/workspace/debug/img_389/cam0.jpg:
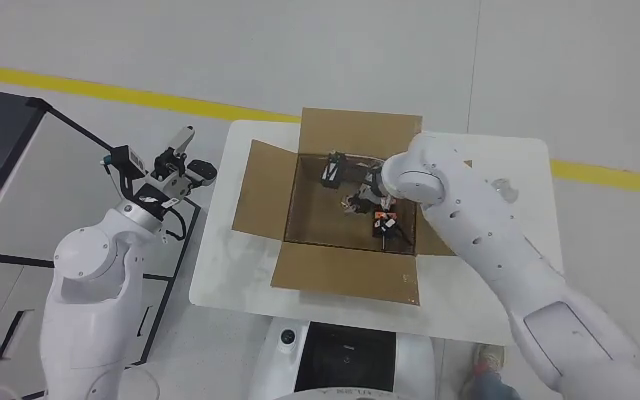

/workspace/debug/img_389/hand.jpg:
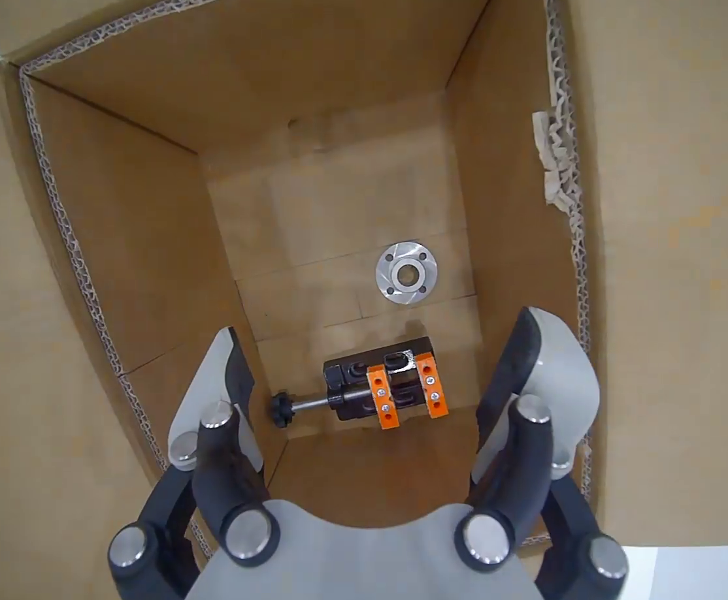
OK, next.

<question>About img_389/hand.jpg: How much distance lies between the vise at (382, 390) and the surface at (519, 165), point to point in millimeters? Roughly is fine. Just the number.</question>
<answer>196</answer>
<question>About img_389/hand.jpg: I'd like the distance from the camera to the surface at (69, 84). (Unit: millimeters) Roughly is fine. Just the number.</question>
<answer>141</answer>
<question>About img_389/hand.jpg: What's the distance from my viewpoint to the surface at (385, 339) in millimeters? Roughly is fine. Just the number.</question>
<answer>307</answer>
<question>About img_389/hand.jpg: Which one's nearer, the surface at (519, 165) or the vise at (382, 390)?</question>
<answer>surface at (519, 165)</answer>
